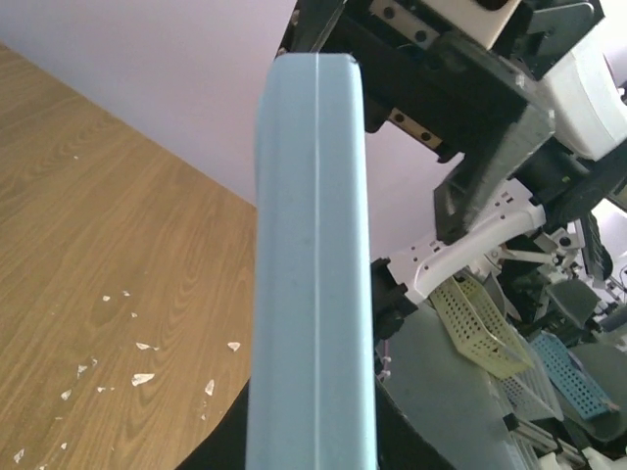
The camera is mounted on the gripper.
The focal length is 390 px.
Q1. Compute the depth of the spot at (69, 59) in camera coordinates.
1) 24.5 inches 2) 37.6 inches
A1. 1

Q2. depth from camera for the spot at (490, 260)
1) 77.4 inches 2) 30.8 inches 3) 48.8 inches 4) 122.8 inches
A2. 3

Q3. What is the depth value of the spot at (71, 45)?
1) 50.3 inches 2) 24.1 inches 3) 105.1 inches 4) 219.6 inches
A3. 2

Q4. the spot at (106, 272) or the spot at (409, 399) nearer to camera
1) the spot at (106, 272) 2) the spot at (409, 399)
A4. 1

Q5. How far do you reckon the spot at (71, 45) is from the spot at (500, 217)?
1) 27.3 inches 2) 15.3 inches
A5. 1

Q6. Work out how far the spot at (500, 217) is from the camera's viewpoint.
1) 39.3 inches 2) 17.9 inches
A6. 2

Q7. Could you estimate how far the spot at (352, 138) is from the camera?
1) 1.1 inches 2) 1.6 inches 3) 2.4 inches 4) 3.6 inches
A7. 3

